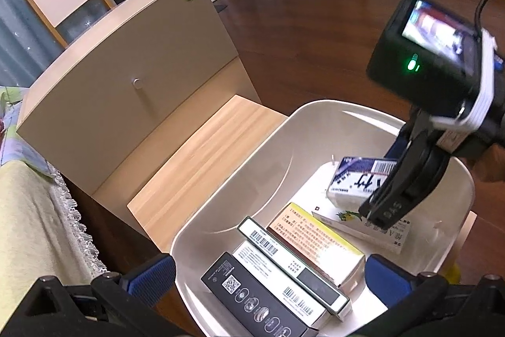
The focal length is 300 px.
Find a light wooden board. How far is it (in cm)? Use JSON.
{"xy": [231, 134], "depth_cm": 51.3}
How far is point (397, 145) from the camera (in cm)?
25.4
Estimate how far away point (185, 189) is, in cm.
47.8
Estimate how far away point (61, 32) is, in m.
1.126
